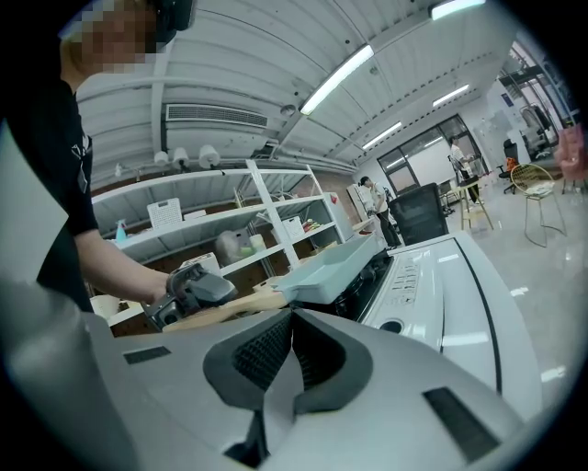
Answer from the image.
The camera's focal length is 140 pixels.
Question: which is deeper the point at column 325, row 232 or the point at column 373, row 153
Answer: The point at column 373, row 153.

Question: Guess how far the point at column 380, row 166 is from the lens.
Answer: 4.07 meters.

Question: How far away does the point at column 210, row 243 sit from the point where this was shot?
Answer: 1.48 meters.

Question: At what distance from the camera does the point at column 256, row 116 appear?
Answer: 1.45 meters.

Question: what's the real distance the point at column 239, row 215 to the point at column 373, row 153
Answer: 5.17 meters.

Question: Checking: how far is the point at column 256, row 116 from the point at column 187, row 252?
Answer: 1.87 meters.

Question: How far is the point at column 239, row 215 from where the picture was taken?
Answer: 1.25 meters.

